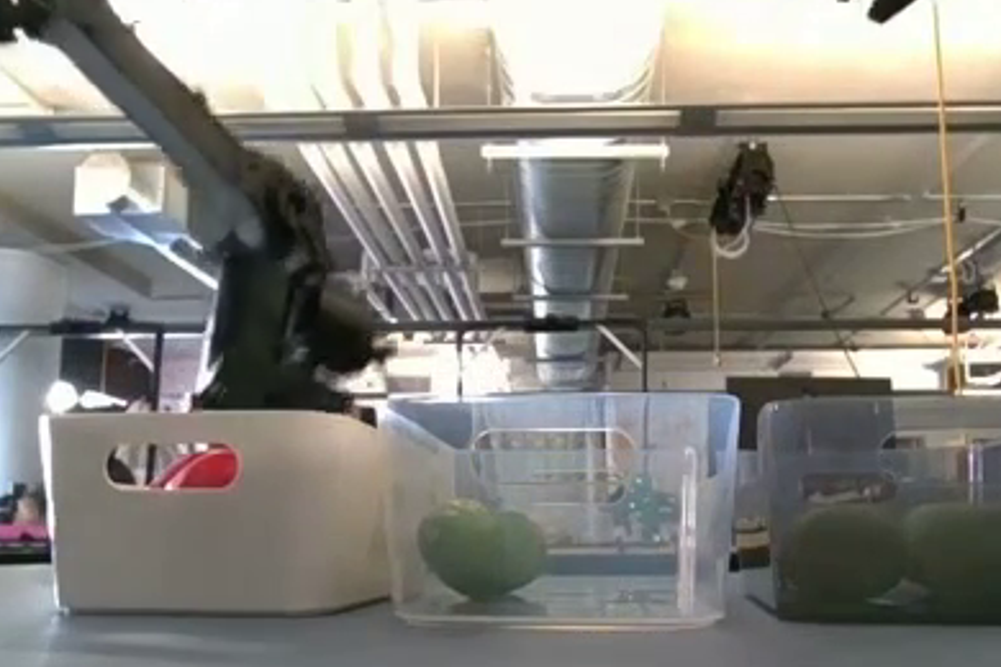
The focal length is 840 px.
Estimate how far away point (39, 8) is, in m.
0.519
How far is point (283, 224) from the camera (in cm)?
64.7
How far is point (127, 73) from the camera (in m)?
0.573
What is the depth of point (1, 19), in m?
0.557
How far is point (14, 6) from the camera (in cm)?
55.9
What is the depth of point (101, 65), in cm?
56.7
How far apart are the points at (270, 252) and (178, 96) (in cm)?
12.6
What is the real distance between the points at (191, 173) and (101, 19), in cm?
11.1
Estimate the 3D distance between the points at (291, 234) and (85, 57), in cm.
17.5
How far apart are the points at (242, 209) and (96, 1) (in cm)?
15.7
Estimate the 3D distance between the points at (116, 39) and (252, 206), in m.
0.135
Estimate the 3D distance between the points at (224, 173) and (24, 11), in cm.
15.5
